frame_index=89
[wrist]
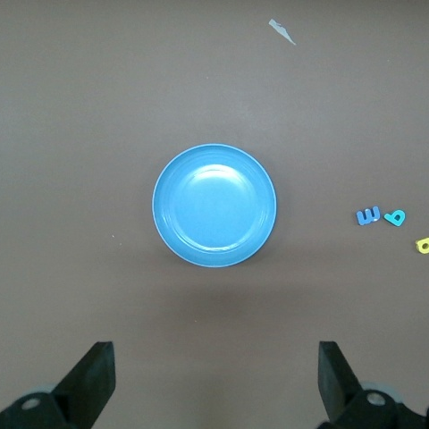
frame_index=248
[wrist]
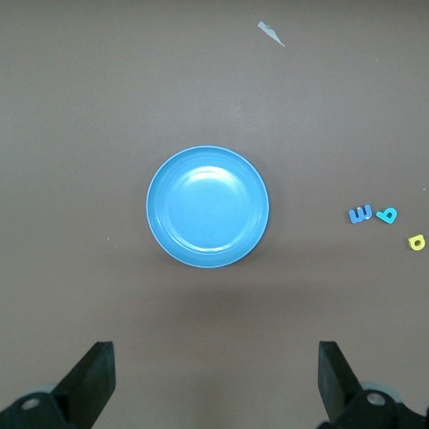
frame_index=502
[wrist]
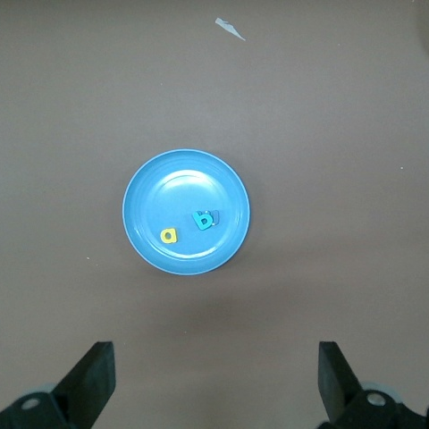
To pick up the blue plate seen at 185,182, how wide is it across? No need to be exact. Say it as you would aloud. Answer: eight inches
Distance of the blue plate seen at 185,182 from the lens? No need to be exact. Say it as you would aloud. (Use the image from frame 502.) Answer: twenty-two inches
